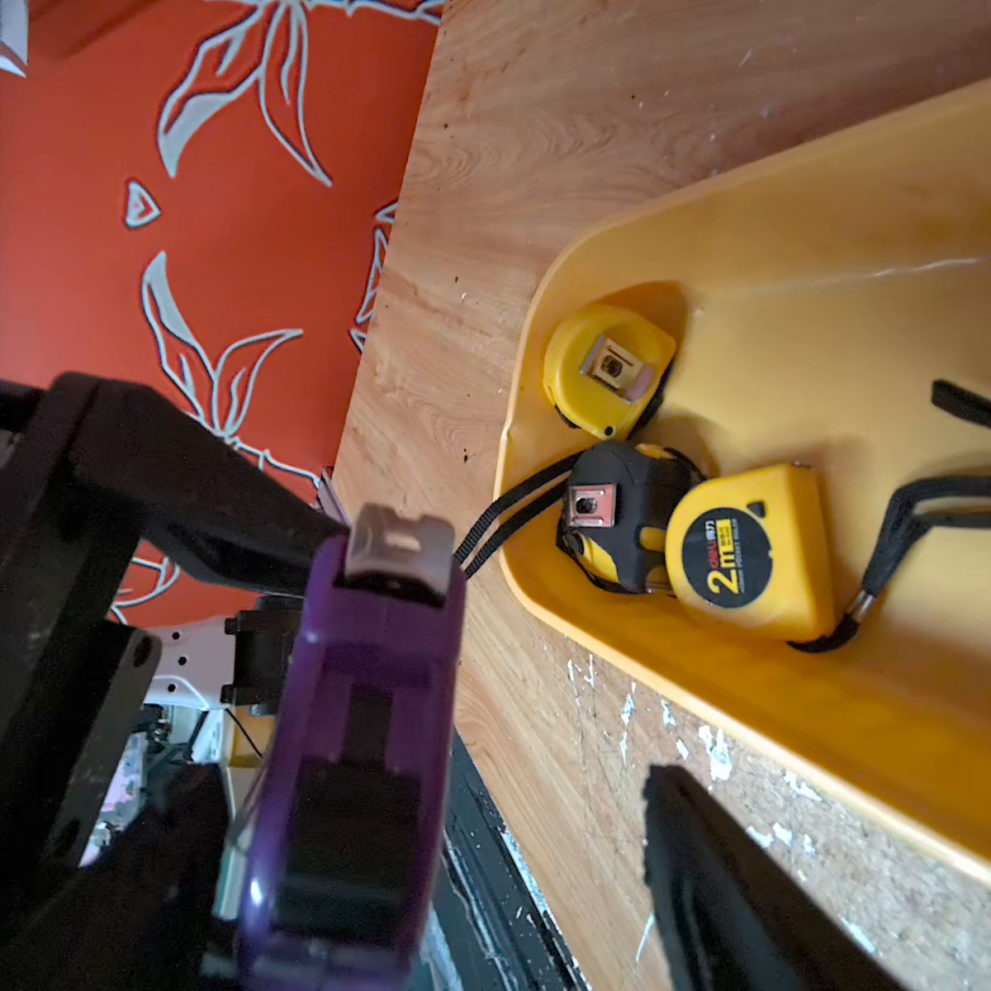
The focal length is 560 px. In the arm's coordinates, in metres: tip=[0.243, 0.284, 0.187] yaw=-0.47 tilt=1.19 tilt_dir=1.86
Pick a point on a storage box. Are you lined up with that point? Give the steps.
Storage box: pixel (954, 284)
Where the gripper would land, going straight down: (808, 749)
Error right in the image ≈ 0.037 m
Error up in the image ≈ 0.132 m
Image right, in the arm's axes = (cos(yaw), sin(yaw)) = (cos(-0.47), sin(-0.47)) = (0.892, -0.453)
Image up, in the arm's axes = (-sin(yaw), cos(yaw)) = (0.453, 0.892)
Move = error right × image right + error up × image up = 0.037 × (0.892, -0.453) + 0.132 × (0.453, 0.892) = (0.093, 0.101) m
Goal = tip + move = (0.243, 0.284) + (0.093, 0.101) = (0.336, 0.385) m
Distance to move = √(0.093² + 0.101²) = 0.137 m
Lined up (within 0.02 m)? 0.137 ≥ 0.02, so no
